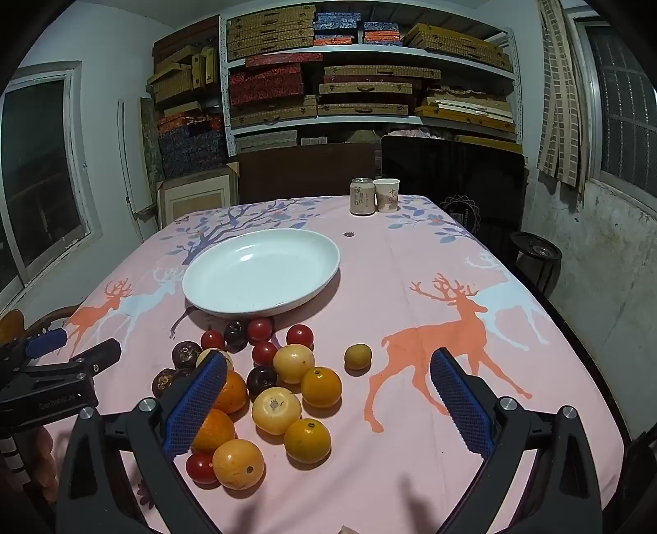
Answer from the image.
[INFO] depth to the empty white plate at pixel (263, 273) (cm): 41.3
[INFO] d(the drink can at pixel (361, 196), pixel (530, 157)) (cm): 150.0
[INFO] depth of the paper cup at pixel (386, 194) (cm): 62.2
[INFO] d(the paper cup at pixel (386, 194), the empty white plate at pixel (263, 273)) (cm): 39.4
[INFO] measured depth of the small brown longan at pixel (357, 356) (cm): 24.3
